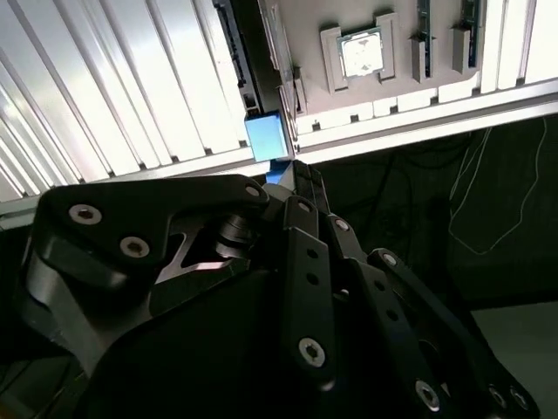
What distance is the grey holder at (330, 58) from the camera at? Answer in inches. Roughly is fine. 12 inches
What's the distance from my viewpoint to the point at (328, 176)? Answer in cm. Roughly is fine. 132 centimetres
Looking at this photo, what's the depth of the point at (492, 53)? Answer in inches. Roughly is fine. 12 inches
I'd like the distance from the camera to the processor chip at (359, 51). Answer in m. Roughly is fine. 0.30 metres
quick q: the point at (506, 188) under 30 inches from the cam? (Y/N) N
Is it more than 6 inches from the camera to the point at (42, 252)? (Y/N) N
